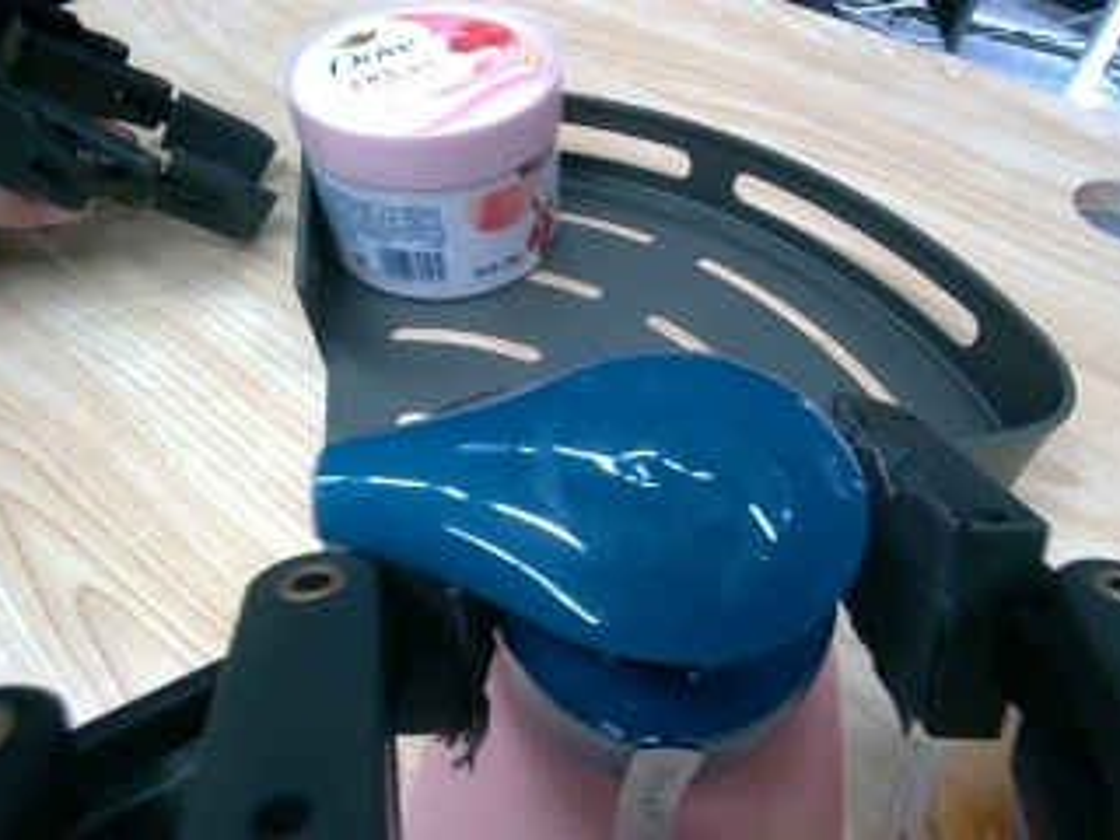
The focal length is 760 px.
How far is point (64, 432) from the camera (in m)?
0.251
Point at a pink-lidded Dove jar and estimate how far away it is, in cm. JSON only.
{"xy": [421, 82], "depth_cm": 25.5}
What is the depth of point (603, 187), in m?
0.337
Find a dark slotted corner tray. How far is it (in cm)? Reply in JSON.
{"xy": [635, 288], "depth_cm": 29.8}
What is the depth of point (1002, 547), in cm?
7.2
